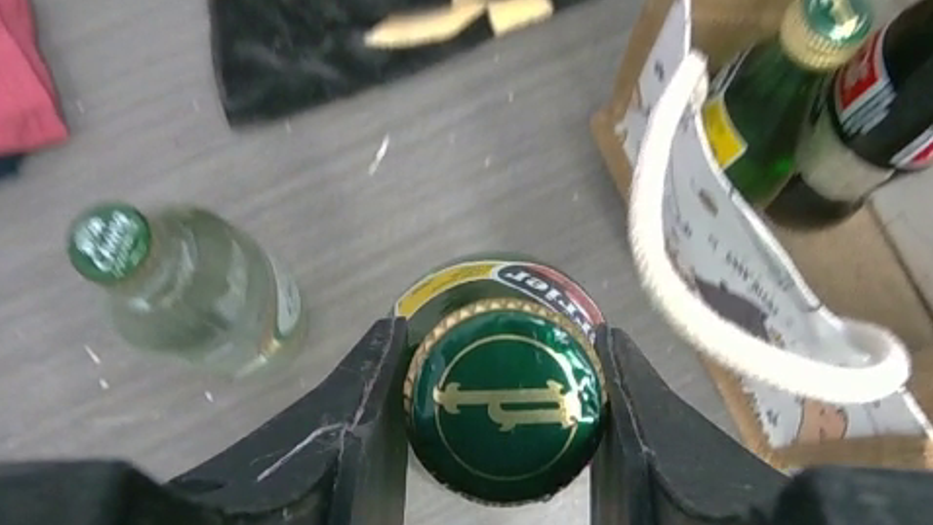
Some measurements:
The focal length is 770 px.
In terms of distance to the camera, which is greater: the green cap near column 504, row 404 or the green bottle near column 198, row 293?
The green bottle

Set the gripper width for the green cap near column 504, row 404: how wide is it?
1.0 inches

Checking: how far is the green bottle near column 198, row 293 from the green cap near column 504, row 404?
8.5 inches

